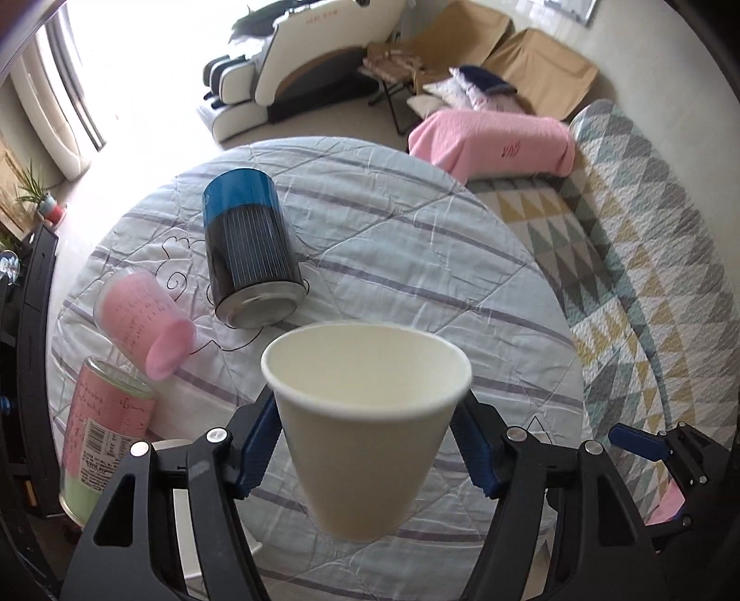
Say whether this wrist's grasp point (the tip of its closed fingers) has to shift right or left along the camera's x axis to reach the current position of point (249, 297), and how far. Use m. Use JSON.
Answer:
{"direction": "left", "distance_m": 0.069}

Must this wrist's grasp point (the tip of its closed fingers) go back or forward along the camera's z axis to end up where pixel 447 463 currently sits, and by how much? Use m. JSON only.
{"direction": "forward", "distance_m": 0.051}

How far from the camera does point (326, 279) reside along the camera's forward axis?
23.0 cm

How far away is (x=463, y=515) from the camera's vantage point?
16.4 cm

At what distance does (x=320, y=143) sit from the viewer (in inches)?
11.55

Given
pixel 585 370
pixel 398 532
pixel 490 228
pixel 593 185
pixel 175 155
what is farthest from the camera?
pixel 175 155

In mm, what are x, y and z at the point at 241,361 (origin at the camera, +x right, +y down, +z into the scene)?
(-92, 44, 199)

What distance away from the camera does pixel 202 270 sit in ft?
0.736

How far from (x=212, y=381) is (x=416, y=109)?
4.121 ft

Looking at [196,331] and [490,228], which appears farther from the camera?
[490,228]

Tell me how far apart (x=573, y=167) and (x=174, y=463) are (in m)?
1.220

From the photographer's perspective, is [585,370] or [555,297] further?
[585,370]

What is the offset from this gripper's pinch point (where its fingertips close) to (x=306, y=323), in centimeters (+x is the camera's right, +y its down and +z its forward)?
(-4.4, -2.0, 8.5)

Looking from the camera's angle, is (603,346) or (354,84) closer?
(603,346)

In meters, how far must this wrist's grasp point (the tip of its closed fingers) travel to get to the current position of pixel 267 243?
0.110

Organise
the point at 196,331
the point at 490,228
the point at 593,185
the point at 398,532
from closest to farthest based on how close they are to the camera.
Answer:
the point at 398,532 → the point at 196,331 → the point at 490,228 → the point at 593,185

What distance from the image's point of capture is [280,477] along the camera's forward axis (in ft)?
0.554

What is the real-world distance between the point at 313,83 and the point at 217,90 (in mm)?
562

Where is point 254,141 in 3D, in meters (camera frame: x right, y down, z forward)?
(-0.615, -0.917, 1.331)

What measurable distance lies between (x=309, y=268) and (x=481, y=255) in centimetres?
15.9

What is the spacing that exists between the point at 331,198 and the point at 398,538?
0.299 m

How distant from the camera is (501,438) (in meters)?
0.072

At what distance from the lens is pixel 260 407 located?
0.089 meters

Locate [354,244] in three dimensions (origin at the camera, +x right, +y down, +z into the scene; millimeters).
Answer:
(-8, -52, 244)

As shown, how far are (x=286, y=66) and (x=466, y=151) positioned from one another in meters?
1.127

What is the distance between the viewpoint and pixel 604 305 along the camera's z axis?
685 mm

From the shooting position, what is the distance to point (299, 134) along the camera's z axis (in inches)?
53.98
